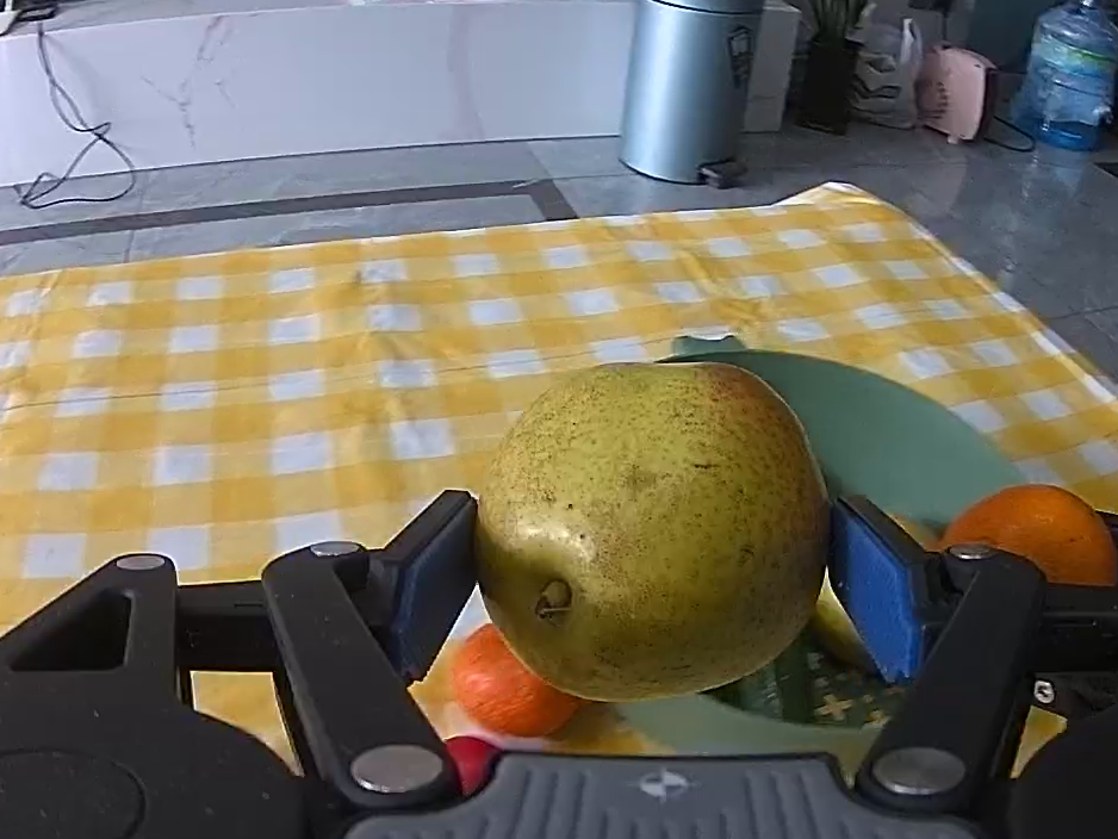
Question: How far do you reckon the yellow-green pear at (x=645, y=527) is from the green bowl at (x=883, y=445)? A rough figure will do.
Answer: Close to 11 inches.

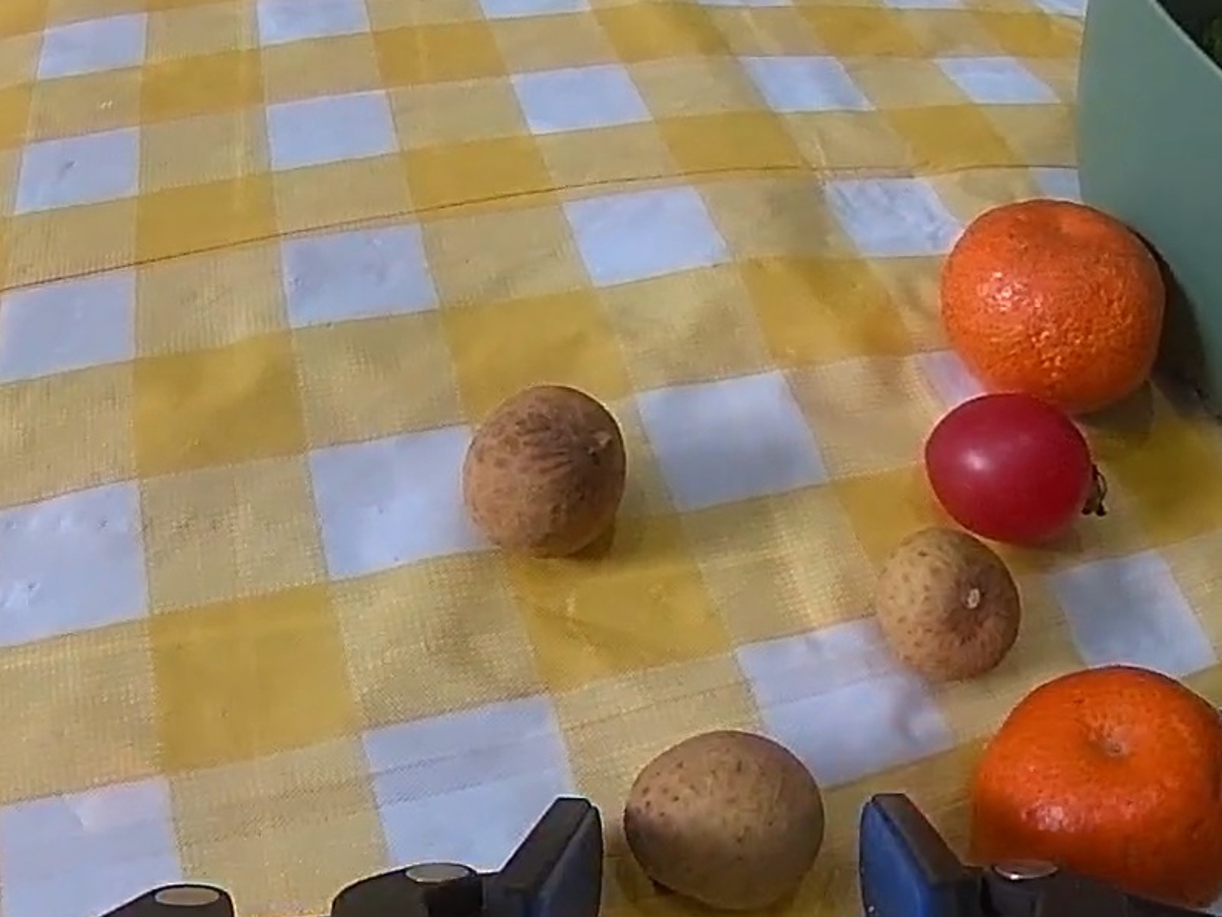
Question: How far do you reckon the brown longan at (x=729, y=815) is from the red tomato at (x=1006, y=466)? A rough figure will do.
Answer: Close to 3 inches.

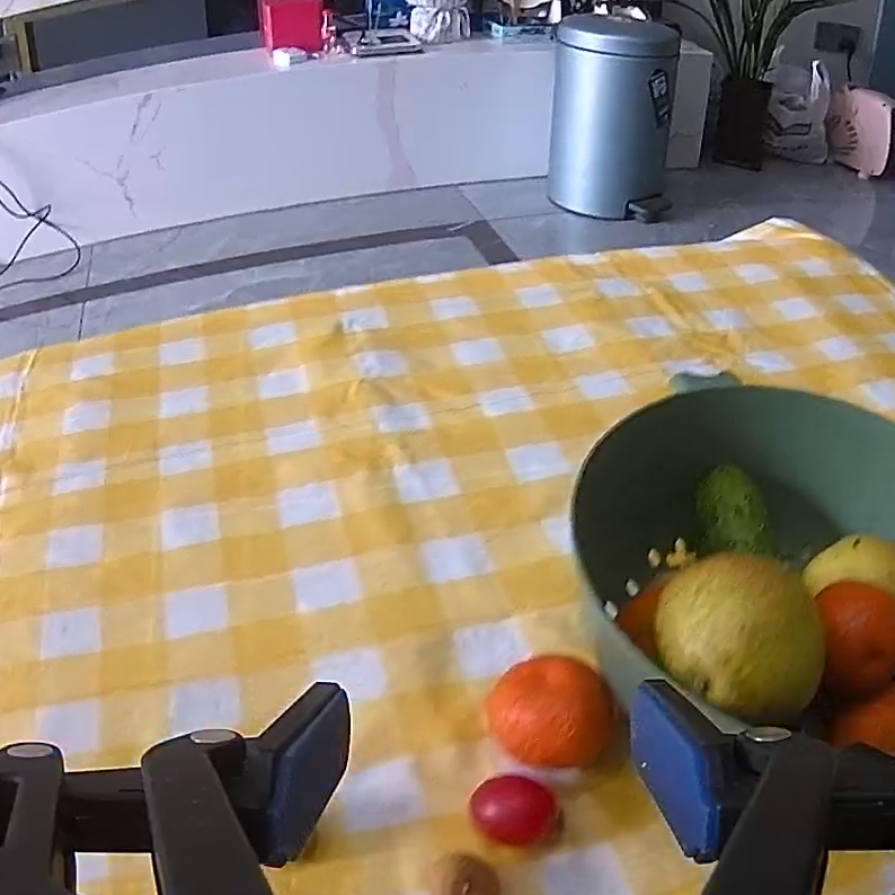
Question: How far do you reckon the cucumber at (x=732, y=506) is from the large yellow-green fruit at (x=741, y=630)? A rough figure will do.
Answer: Close to 5 inches.

